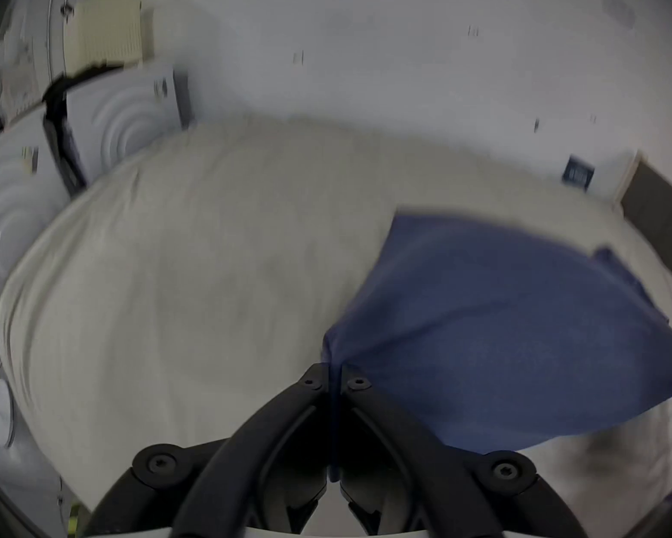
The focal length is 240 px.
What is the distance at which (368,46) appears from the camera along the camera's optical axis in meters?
0.630

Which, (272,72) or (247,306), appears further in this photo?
(272,72)

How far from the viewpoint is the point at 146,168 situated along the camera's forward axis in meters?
0.498

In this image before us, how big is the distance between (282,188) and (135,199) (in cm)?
33.9

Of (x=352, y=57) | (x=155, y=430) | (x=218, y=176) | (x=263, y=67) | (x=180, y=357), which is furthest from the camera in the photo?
(x=263, y=67)

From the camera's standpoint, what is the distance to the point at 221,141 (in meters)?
0.605

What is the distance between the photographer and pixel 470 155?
68.0 centimetres

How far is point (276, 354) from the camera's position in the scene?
22.2cm

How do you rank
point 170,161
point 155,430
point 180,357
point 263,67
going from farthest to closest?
point 263,67
point 170,161
point 180,357
point 155,430

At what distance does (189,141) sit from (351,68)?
63.7 cm

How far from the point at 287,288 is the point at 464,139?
0.926 meters

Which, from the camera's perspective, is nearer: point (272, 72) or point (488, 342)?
point (488, 342)

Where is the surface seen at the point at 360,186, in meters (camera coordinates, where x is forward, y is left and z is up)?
(0.435, -0.046, 0.153)

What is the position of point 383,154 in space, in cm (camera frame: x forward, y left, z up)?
(57.0, -11.9, 29.0)

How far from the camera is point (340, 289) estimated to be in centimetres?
27.7

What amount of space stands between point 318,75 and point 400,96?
33.2 cm

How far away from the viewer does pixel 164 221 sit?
1.142ft

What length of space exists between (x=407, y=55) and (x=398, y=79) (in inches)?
3.96

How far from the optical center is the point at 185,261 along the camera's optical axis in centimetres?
29.4

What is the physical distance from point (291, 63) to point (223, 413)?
1096mm

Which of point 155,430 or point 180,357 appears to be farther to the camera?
point 180,357

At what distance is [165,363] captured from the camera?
202mm

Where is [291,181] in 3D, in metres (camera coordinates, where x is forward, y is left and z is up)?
(0.438, 0.085, 0.164)
